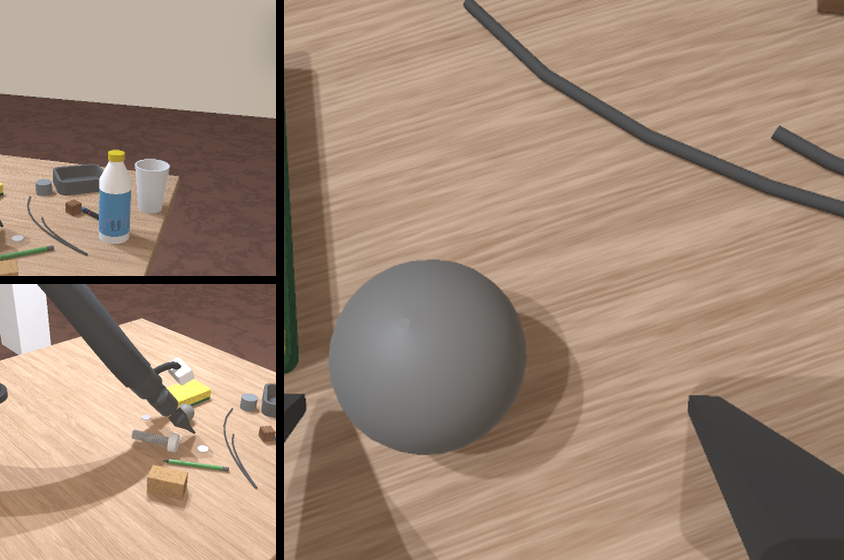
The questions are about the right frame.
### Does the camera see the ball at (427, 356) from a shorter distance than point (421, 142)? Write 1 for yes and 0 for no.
1

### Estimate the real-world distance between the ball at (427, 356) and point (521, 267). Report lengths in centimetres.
5.3

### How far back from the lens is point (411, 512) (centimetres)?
11.8

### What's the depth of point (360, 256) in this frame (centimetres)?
14.3

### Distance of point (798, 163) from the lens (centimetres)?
15.3

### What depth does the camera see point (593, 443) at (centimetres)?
12.3

